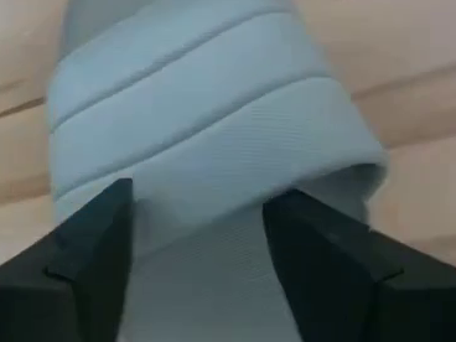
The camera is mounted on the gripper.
### How far ahead of the fingertips, in the direction they point, is the light grey slide, in millimetres? A rough figure will do.
13

### Tell me how to nudge the arm so it's aiming right at the light grey slide. Use millimetres. A rough figure will do.
left: 2, up: 21

